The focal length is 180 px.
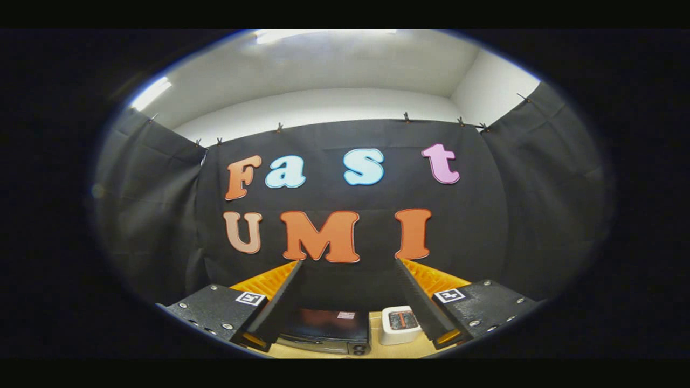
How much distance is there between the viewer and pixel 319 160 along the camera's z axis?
790 millimetres

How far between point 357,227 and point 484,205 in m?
0.627

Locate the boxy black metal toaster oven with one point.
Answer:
(323,330)

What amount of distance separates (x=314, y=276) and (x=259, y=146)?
83.5 centimetres

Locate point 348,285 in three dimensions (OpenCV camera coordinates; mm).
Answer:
(-5, 402, 658)

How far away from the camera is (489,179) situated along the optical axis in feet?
2.308

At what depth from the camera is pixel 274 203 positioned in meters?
0.774

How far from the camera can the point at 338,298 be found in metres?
0.652

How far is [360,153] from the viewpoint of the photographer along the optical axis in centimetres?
76.7

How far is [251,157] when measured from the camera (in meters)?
0.861

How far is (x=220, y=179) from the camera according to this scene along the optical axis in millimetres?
864

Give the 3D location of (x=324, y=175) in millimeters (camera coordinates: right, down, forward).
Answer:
(-109, -130, 766)

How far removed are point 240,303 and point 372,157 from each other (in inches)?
30.25

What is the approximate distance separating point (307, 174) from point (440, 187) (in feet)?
1.955

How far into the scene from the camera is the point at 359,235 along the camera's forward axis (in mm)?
687
